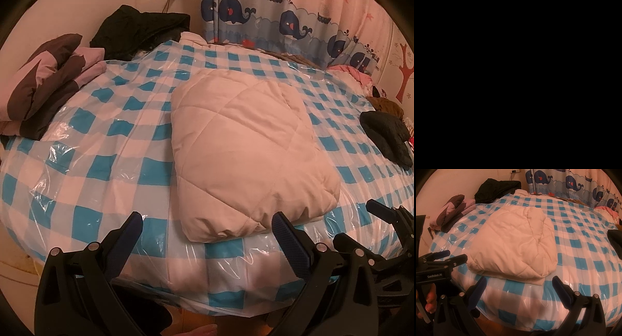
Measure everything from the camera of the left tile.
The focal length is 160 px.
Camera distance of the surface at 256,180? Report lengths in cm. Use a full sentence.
Along the camera's viewing axis, the surface at 256,180 is 15 centimetres out.
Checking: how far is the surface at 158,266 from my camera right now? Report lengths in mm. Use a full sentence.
The camera is separated from the surface at 158,266 by 188 millimetres.
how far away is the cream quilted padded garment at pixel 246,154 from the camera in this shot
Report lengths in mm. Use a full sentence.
The range from the camera to the cream quilted padded garment at pixel 246,154 is 167 millimetres.
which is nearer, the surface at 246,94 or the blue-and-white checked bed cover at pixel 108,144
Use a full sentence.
Checking the surface at 246,94 against the blue-and-white checked bed cover at pixel 108,144, the one with less depth is the surface at 246,94.
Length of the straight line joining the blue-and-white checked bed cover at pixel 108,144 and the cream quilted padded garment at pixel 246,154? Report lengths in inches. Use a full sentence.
Measured in 3D, the distance from the blue-and-white checked bed cover at pixel 108,144 to the cream quilted padded garment at pixel 246,154 is 11 inches.
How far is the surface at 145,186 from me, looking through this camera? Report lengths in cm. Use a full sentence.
The surface at 145,186 is at a depth of 26 centimetres.
